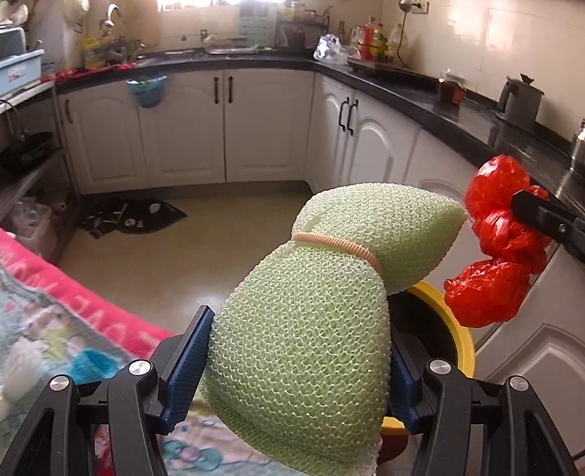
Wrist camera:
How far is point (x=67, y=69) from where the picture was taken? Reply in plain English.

In this image, the depth of point (x=67, y=69) is roughly 106.5 centimetres.

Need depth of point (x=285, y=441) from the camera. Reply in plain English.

The distance from the camera to point (x=285, y=441) is 7.3 centimetres.

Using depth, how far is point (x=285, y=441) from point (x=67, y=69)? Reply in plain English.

From point (x=285, y=441) to point (x=67, y=69) it is 191.0 centimetres.

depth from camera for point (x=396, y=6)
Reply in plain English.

Point (x=396, y=6) lies at roughly 126.5 centimetres from the camera.

